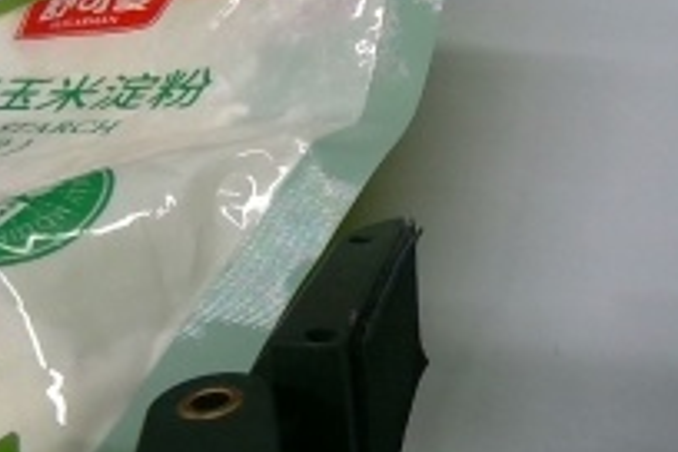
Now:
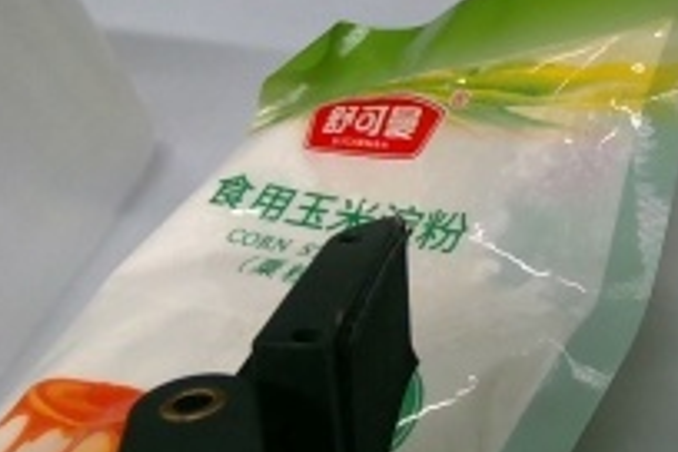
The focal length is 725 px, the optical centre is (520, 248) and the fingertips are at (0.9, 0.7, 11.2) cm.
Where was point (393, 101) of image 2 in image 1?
out of view
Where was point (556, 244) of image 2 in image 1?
[313, 73]
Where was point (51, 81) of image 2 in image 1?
out of view
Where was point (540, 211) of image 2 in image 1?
[293, 46]
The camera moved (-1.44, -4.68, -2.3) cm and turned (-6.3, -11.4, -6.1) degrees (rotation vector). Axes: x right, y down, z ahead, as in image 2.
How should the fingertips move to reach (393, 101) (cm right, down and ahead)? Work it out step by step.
In image 1: out of view, so can't triangulate
Estimated depth ≈ 18.7 cm
Right of the camera = (x − centre x) × depth / focal length = (393 − 520) × 18.7 / 725 = -3.3 cm
Down from the camera = (y − centre y) × depth / focal length = (101 − 248) × 18.7 / 725 = -3.8 cm
From the fingertips = (right, down, depth) − fingertips = (-3.3, -3.8, 18.7) − (0.9, 0.7, 11.2) = (-4.2, -4.5, 7.5) cm
Is that point where the fingertips would close? no
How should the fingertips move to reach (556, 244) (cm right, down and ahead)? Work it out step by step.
In image 1: (313, 73)
Lens distortion: small
Corrected for the turn = (313, 73) rotated by (6.3, 11.4, 6.1) degrees = (482, -20)
Parallax in y = -20 − 244 = -264 px
Pixels from centre = -20 − 248 = -268 px
Depth = (focal length × move down − pixels from centre × move ahead) / parallax = (725 × (-4.68) − (-268) × (-2.3)) / (-264) = (-3393 − 616.4) / (-264) = -4009.4 / (-264) = 15.2 cm
Right of the camera = (x − centre x) × depth / focal length = (556 − 520) × 15.2 / 725 = 0.8 cm
Down from the camera = (y − centre y) × depth / focal length = (244 − 248) × 15.2 / 725 = -0.1 cm
From the fingertips = (right, down, depth) − fingertips = (0.8, -0.1, 15.2) − (0.9, 0.7, 11.2) = (-0.1, -0.8, 4.0) cm
Is that point where the fingertips would close? no
